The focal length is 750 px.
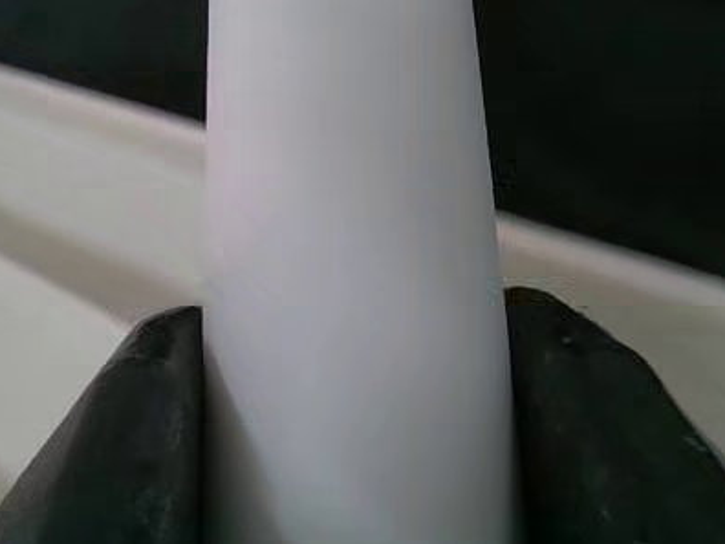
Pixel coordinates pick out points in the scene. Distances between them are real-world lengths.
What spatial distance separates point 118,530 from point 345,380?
0.085 feet

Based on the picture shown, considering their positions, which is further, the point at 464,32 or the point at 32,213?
the point at 32,213

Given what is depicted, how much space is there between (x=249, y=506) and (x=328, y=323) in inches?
0.78

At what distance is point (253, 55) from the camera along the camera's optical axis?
0.296 ft

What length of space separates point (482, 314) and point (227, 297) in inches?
1.08

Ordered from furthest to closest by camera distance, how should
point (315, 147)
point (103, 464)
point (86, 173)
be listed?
point (86, 173) → point (315, 147) → point (103, 464)

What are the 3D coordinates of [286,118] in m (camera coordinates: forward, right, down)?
(0.085, -0.009, -0.018)

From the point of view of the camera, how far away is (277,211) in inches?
3.20

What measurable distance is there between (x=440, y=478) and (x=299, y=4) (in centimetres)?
5.7

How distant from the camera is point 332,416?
7.2 centimetres

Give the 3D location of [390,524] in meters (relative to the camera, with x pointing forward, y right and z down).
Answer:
(0.070, 0.003, 0.024)

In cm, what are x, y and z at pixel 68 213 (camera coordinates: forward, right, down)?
(19.3, -7.9, -1.6)

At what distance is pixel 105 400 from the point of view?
0.07m

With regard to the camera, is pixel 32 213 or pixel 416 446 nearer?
pixel 416 446

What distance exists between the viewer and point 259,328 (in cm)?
7.7

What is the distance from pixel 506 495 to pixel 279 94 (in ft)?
0.17

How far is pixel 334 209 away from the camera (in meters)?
0.08

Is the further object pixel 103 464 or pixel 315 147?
pixel 315 147

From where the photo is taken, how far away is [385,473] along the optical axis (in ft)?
0.23

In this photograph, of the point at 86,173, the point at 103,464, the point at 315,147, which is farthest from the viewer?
the point at 86,173

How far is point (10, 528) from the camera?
59mm

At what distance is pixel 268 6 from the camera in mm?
92
